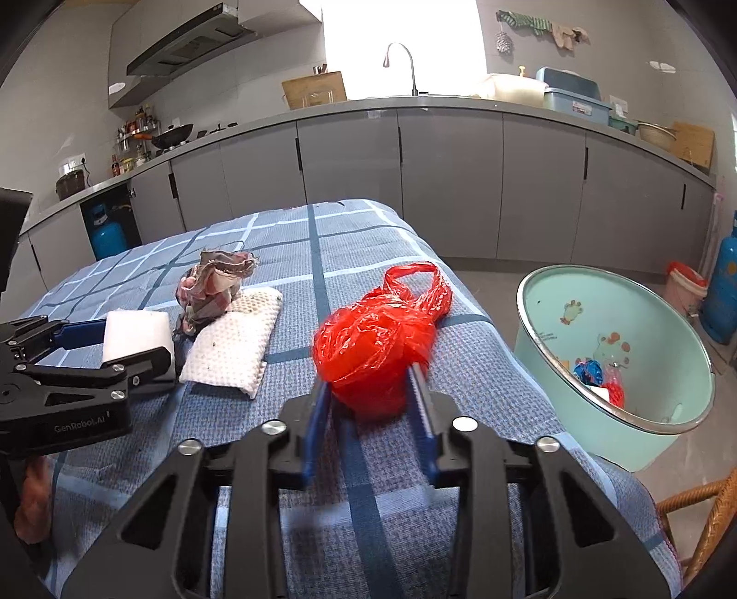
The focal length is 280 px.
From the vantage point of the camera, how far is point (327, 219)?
16.27 inches

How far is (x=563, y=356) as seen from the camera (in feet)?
0.931

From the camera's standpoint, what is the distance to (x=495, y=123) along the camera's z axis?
0.862 m

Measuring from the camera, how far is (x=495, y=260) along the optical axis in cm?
119.0

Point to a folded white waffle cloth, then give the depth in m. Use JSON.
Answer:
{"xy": [235, 341], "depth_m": 0.162}

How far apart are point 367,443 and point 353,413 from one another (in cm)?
1.9

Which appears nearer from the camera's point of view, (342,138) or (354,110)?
(354,110)

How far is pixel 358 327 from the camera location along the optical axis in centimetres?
11.6

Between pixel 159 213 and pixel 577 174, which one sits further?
pixel 159 213

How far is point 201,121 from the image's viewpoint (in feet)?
4.925

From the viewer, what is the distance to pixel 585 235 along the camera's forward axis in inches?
39.66

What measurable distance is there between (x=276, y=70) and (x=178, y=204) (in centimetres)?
102.8

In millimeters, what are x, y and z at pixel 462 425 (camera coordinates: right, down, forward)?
(28, 36, 74)

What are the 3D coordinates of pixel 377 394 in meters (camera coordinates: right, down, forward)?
(0.005, 0.037, 0.112)

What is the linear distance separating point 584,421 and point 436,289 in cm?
13.3

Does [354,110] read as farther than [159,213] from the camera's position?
No

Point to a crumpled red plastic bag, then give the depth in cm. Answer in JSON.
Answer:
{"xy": [378, 341], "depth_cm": 11.1}

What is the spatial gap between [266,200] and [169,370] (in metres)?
1.238

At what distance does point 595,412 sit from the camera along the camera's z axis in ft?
0.365

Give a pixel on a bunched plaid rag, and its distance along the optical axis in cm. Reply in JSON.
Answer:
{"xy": [212, 286], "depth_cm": 17.0}
